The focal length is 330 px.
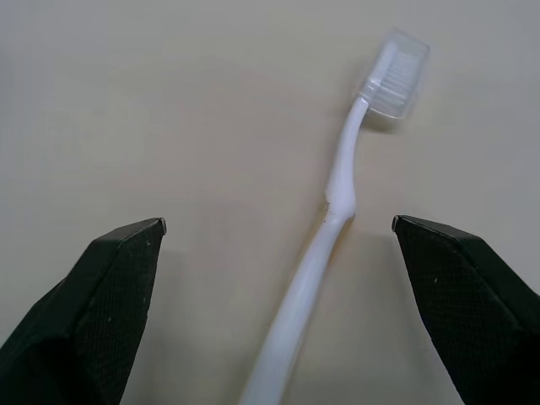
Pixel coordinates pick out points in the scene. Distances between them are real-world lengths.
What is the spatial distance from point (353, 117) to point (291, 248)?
2.14 inches

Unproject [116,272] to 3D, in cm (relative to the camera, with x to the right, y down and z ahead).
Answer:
(-3.0, 1.4, 6.7)

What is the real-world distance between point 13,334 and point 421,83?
15.2 cm

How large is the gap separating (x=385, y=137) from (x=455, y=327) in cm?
7.8

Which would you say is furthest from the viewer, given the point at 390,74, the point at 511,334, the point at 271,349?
the point at 390,74

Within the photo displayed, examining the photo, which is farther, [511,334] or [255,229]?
[255,229]

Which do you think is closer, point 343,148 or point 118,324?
point 118,324

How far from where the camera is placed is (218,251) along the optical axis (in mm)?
110

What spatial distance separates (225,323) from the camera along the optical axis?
0.099 meters

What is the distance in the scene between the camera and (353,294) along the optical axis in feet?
0.330

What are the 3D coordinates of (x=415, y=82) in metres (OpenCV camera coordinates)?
(0.061, -0.048, 0.133)

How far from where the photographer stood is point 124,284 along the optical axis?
7.1cm

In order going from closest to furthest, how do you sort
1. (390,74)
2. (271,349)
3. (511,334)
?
(511,334), (271,349), (390,74)

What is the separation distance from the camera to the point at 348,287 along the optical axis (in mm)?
102

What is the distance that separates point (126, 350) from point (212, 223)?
0.052 m

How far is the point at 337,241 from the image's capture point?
106mm

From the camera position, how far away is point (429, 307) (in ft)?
0.264

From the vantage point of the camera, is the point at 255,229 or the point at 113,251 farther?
the point at 255,229

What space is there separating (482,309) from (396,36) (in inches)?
4.76

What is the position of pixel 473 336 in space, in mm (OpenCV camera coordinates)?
(41, 26, 64)

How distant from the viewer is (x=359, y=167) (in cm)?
12.2

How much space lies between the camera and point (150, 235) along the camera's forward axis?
3.46 inches

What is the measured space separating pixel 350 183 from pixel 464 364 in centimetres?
6.1
